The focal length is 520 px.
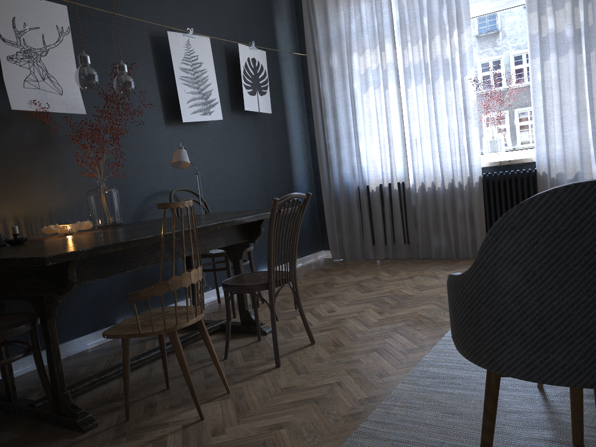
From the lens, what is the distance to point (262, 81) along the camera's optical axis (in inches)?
185

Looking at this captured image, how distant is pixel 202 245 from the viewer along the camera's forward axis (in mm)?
2667

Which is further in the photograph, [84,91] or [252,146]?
[252,146]

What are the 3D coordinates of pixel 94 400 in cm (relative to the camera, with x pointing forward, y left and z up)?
(233, 92, -76)

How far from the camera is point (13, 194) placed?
2857 mm

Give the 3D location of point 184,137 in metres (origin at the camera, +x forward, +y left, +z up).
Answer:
(3.98, 0.88, 0.73)

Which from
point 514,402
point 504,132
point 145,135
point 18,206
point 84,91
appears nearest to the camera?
point 514,402

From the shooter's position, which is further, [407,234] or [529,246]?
[407,234]

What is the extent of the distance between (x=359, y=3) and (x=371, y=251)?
2.37m

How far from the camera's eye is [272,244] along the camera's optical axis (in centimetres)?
246

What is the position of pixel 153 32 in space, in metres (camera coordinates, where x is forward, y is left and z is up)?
(3.77, 1.05, 1.46)

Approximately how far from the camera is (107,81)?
3.41 meters

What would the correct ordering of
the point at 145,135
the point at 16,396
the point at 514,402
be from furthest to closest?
the point at 145,135
the point at 16,396
the point at 514,402

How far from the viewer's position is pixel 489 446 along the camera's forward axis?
4.63 feet

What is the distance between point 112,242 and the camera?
1.93 meters

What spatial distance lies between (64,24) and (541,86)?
3.49 m

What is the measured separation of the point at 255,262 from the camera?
15.3 ft

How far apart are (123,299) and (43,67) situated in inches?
59.1

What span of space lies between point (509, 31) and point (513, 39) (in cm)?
8

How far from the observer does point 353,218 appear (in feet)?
17.0

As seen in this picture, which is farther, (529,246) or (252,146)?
(252,146)

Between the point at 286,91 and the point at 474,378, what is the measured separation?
12.5ft

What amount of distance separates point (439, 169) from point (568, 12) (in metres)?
1.55
